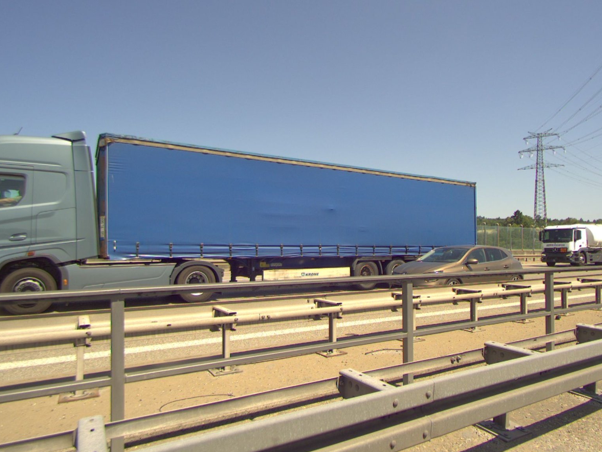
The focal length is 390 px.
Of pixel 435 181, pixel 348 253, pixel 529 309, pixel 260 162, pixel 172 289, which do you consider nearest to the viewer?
pixel 529 309

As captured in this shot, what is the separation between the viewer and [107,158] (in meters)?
9.23

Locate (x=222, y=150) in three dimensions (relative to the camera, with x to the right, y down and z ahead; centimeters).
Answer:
(-215, -196, 1056)

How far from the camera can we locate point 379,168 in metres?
13.4

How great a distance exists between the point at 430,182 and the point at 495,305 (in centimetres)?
695

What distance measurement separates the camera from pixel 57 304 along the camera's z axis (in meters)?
9.29

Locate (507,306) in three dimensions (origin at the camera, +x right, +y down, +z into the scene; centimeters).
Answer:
(459, 173, 853)

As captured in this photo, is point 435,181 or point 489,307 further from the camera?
point 435,181

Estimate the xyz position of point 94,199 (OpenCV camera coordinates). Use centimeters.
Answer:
(-479, -58, 902)

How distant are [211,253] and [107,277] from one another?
252cm

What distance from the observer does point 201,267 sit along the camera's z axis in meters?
10.1

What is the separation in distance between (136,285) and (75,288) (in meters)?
1.28

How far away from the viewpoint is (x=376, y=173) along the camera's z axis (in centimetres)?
1335

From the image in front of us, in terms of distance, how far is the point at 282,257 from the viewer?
1313 centimetres

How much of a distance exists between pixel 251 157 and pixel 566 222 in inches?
1159

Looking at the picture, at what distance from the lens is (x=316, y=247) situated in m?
12.0

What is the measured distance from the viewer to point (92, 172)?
9.03 metres

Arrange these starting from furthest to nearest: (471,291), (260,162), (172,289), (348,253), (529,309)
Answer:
(348,253), (260,162), (172,289), (529,309), (471,291)

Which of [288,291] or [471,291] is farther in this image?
[288,291]

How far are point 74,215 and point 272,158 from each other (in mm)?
5223

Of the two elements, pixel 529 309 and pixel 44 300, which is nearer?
pixel 529 309

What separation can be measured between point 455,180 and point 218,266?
33.3 ft

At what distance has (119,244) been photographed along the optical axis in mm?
9209
